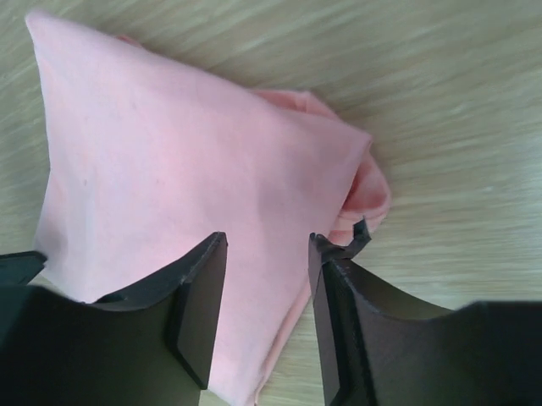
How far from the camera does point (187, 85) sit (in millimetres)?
190

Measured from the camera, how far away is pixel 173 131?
7.95 inches

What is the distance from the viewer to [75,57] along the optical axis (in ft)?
0.692

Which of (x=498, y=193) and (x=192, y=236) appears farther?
(x=192, y=236)

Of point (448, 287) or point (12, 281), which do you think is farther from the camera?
point (12, 281)

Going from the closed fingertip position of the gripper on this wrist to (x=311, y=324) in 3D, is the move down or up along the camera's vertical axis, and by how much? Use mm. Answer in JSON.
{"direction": "down", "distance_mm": 64}

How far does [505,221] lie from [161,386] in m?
0.167

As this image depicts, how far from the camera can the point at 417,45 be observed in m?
0.161

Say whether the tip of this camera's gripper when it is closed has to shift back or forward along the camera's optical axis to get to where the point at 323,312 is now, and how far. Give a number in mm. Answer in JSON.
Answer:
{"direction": "back", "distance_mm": 38}

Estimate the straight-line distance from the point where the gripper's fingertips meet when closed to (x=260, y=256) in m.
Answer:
0.051

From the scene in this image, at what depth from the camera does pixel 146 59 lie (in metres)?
0.197

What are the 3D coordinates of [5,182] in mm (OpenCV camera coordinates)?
(-294, -23, 361)

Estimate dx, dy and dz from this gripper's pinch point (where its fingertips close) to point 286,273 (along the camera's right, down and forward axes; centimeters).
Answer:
(1.1, 2.4, 4.5)

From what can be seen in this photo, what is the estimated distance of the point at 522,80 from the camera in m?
0.146

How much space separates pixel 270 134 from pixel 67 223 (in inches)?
7.81

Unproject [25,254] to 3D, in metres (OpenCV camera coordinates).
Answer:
(-0.191, 0.040, 0.254)

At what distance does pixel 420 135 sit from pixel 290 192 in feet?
0.241

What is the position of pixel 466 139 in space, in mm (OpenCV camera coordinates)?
(94, -31, 160)

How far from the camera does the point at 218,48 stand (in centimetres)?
21.0

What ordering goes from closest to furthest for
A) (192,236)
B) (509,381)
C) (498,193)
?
(509,381)
(498,193)
(192,236)

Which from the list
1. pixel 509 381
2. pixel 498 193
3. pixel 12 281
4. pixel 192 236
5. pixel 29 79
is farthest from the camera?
pixel 29 79

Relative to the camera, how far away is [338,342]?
0.086 m

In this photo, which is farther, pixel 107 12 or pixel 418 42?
pixel 107 12

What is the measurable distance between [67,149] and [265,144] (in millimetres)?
167

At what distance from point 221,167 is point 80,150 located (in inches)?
4.84

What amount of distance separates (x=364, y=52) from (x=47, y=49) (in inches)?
8.01

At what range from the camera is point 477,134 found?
0.158m
